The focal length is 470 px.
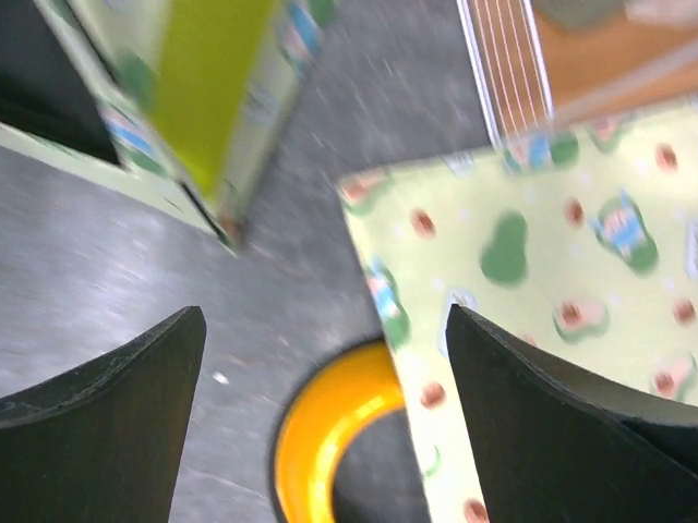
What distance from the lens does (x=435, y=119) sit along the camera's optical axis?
36.4cm

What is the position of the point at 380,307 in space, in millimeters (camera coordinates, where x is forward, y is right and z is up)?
(323, 21, -32)

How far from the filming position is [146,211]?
13.33 inches

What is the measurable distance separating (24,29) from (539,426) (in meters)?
0.389

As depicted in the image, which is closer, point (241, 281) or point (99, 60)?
point (99, 60)

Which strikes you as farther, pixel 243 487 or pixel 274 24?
pixel 243 487

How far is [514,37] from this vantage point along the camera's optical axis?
0.357 meters

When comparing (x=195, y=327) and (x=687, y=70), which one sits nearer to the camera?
(x=195, y=327)

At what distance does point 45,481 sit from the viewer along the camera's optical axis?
6.4 cm

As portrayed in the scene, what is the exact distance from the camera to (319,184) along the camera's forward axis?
1.164 feet

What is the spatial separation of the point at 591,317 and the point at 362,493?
220mm

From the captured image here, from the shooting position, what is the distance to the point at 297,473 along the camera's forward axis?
33.2 cm

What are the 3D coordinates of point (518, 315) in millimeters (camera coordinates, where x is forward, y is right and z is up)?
(337, 120, -38)

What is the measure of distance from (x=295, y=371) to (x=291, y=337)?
0.026 m

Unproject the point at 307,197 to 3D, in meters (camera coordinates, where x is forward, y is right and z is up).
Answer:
(0.354, -0.032, 0.048)

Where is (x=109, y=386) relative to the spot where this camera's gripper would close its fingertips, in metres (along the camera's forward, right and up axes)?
(-0.065, -0.036, -0.005)

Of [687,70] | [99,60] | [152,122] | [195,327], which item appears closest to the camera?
[195,327]

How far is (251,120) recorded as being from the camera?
0.310 meters

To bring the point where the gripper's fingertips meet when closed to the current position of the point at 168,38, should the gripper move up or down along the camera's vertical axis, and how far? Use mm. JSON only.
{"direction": "up", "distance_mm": 117}

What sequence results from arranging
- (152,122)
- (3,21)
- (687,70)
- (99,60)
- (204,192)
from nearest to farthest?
(99,60) → (152,122) → (204,192) → (3,21) → (687,70)

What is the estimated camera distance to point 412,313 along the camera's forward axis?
326 millimetres

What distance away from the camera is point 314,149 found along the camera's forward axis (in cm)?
35.3

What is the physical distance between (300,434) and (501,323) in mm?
163

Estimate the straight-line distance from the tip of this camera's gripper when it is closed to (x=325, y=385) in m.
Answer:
0.210

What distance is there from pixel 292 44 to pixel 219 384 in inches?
9.99

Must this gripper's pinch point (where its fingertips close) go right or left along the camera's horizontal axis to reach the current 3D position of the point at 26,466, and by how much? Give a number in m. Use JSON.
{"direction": "left", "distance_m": 0.035}

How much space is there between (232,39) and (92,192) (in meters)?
0.162
